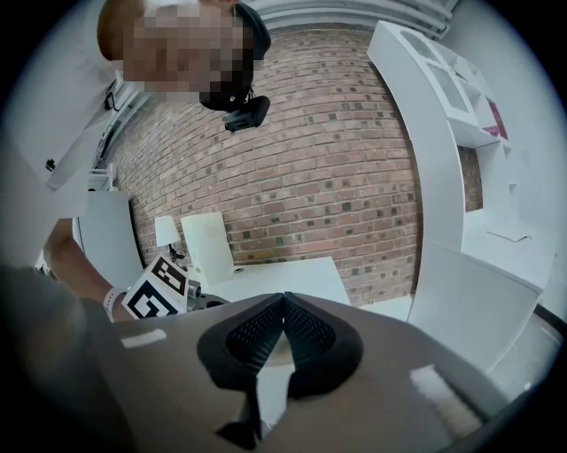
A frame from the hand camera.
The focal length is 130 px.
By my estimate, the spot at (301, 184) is 623 mm from the camera.
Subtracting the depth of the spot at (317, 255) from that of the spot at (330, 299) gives -325 mm.
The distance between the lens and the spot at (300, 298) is 91 mm.
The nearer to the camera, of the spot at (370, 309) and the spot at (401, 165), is the spot at (401, 165).
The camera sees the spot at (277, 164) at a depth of 625 mm.
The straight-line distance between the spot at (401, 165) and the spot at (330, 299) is 733 mm.
